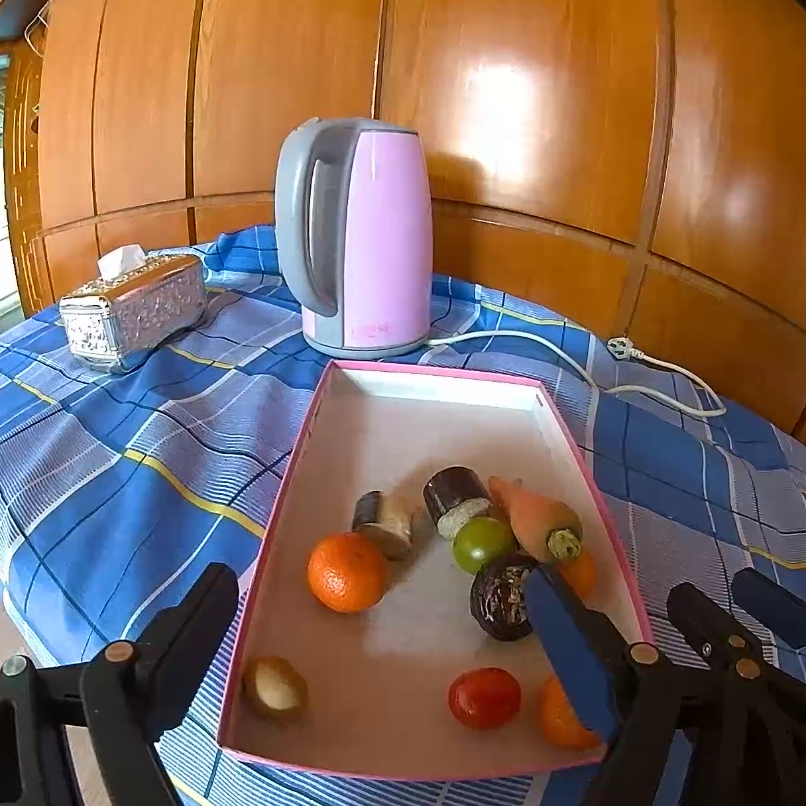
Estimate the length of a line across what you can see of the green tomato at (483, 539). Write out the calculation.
Actual span ≈ 3.3 cm
Opposite edges: (453, 557), (508, 525)
Span in pixels = √((508 − 453)² + (557 − 525)²) = 64 px
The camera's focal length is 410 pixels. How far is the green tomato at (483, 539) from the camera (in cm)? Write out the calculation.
Distance = focal length × actual span ÷ span in pixels = 410 × 3.3 ÷ 64 = 21.1 cm
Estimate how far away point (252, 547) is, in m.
0.22
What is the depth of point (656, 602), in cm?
20.2
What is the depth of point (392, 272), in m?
0.36
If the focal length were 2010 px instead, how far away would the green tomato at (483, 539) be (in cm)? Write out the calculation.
Distance = focal length × actual span ÷ span in pixels = 2010 × 3.3 ÷ 64 = 103.6 cm
